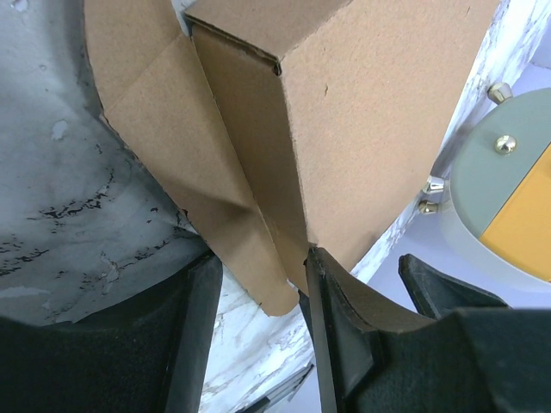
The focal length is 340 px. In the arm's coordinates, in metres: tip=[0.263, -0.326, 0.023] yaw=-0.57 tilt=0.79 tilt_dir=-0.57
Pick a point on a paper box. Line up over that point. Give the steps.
Paper box: at (344, 113)
Spot straight below the gripper: (247, 240)
Offset right in the image ≈ 0.020 m
Offset up in the image ≈ 0.070 m
Image right, in the arm's axes = (cos(yaw), sin(yaw)) = (cos(-0.57), sin(-0.57)) = (0.842, -0.540)
Image up, in the arm's axes = (-sin(yaw), cos(yaw)) = (0.540, 0.842)
Move = offset right * image right + offset up * image up = 0.020 * (0.842, -0.540) + 0.070 * (0.540, 0.842) = (0.055, 0.048) m
Goal = tip + move = (0.263, -0.326) + (0.055, 0.048) = (0.318, -0.278) m
Distance to move = sqrt(0.055^2 + 0.048^2) = 0.073 m
Already lined up (within 0.02 m)? 0.073 >= 0.02, so no
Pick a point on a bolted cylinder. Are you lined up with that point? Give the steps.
Bolted cylinder: at (482, 181)
Spot straight below the gripper: (247, 240)
Offset right in the image ≈ 0.327 m
Offset up in the image ≈ -0.161 m (as if seen from straight overhead; perspective puts the point's pixel above the landing spot)
Image right, in the arm's axes = (cos(yaw), sin(yaw)) = (cos(-0.57), sin(-0.57)) = (0.842, -0.540)
Image up, in the arm's axes = (-sin(yaw), cos(yaw)) = (0.540, 0.842)
Move = offset right * image right + offset up * image up = 0.327 * (0.842, -0.540) + (-0.161) * (0.540, 0.842) = (0.188, -0.312) m
Goal = tip + move = (0.263, -0.326) + (0.188, -0.312) = (0.451, -0.638) m
Distance to move = sqrt(0.188^2 + (-0.312)^2) = 0.364 m
Lined up (within 0.02 m)? 0.364 >= 0.02, so no
